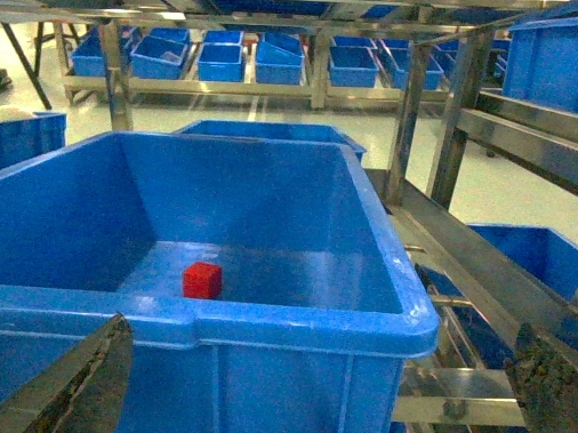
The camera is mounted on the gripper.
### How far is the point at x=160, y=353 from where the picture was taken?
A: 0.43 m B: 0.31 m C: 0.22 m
C: 0.22 m

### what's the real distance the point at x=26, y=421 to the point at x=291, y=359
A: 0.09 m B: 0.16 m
B: 0.16 m

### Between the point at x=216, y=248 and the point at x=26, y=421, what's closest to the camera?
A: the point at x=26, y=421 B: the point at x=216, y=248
A: the point at x=26, y=421

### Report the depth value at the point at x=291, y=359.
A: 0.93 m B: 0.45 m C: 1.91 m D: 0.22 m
D: 0.22 m

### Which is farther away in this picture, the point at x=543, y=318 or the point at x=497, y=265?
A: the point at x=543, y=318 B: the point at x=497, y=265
B: the point at x=497, y=265

